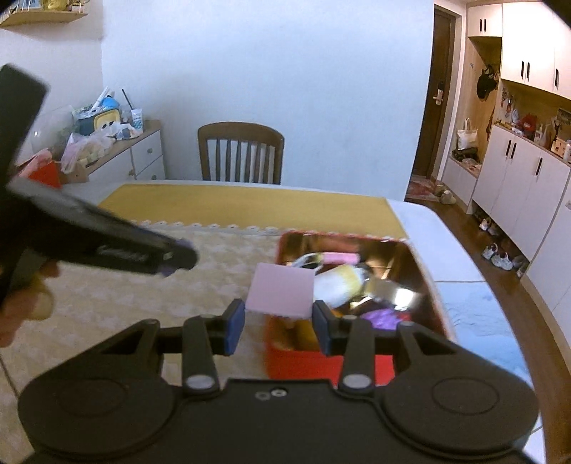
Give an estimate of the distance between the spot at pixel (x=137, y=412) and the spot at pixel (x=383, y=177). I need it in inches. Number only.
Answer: 55.9
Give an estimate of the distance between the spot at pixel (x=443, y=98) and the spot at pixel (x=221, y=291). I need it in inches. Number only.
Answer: 125.7
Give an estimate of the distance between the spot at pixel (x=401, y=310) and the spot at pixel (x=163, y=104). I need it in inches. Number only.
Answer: 51.9
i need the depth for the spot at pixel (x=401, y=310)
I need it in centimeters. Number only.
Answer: 26.4
